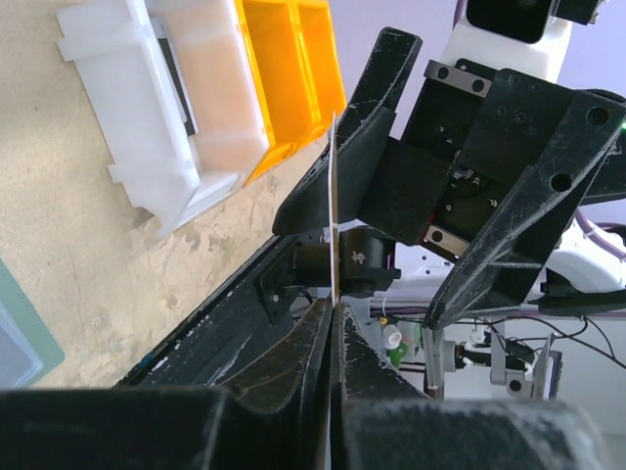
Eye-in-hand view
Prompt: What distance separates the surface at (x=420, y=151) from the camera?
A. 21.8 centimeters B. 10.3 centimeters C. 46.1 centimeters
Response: A.

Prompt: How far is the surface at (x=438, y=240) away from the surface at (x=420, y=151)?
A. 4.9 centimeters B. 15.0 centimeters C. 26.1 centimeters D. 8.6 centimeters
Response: A.

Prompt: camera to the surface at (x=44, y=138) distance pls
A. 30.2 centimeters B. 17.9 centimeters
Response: A.

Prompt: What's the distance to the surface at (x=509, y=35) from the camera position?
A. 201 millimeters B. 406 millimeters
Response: A.

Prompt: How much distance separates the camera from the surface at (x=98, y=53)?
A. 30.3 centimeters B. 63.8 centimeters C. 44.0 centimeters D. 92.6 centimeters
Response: A.

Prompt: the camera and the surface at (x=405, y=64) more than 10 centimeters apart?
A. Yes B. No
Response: A.

